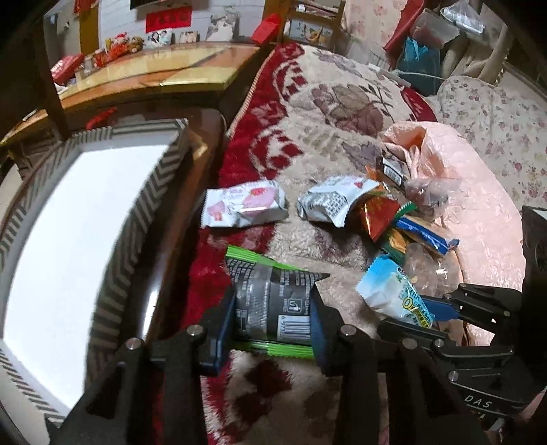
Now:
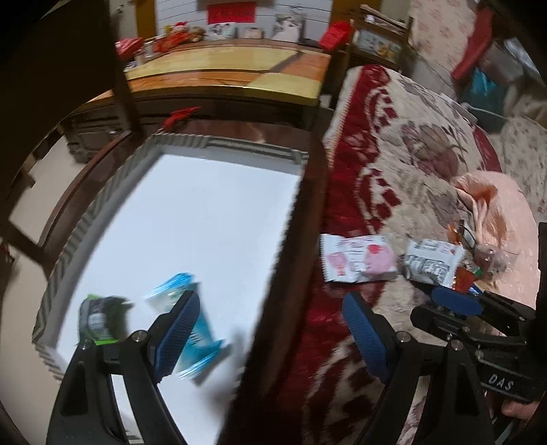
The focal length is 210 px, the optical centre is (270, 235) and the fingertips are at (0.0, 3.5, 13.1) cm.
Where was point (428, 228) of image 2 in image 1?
[339, 172]
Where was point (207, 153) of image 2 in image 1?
[113, 143]
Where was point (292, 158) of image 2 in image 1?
[177, 128]
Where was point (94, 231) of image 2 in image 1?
[23, 232]
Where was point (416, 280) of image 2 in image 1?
[312, 218]
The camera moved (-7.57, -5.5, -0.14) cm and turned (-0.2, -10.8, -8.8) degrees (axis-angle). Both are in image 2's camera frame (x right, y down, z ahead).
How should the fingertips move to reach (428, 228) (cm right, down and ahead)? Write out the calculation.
Match in image 1: (339, 172)
Lens distortion: significant, but it mostly cancels in the depth
Without the rotation = (339, 172) rotated by (0.2, 10.8, 8.8) degrees = (396, 181)
Disparity in y = 181 - 228 = -47 px
Pixels from centre = 181 - 235 = -54 px
Depth = (focal length × move down - pixels from centre × move ahead) / disparity = (210 × (-5.5) - (-54) × (-0.14)) / (-47) = (-1155 - 7.56) / (-47) = -1162.56 / (-47) = 24.7 cm
Right of the camera ≈ 23.4 cm
Down from the camera ≈ -1.2 cm
Offset = (right, down, depth) - fingertips = (23.4, -1.2, 24.7) - (0.0, 3.5, 13.1) = (23.4, -4.7, 11.6) cm
Between the fingers? no
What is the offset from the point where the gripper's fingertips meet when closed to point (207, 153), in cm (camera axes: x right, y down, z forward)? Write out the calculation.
Match in image 1: (113, 143)
Lens distortion: too large to triangulate
Depth ≈ 25.8 cm
Right of the camera ≈ -8.5 cm
Down from the camera ≈ -11.0 cm
Offset = (right, down, depth) - fingertips = (-8.5, -11.0, 25.8) - (0.0, 3.5, 13.1) = (-8.5, -14.5, 12.7) cm
Between the fingers? no
